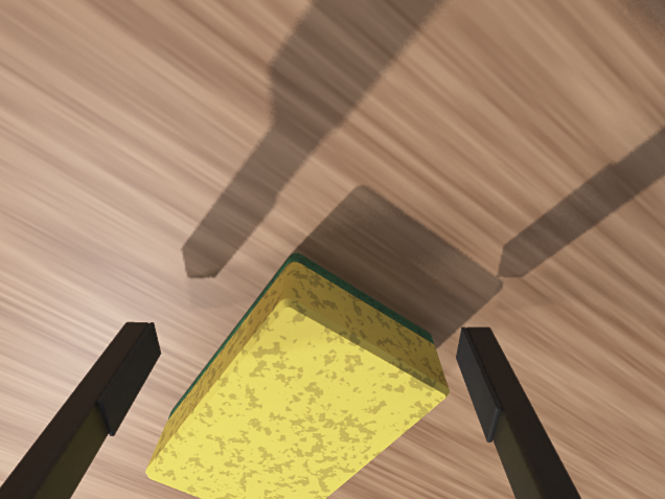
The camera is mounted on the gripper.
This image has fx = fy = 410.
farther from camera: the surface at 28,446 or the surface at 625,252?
surface at 28,446
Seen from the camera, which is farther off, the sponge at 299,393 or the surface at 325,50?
sponge at 299,393
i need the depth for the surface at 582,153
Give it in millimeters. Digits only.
139
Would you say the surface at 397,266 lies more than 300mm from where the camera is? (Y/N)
N
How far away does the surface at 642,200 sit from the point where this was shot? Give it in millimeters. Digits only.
147
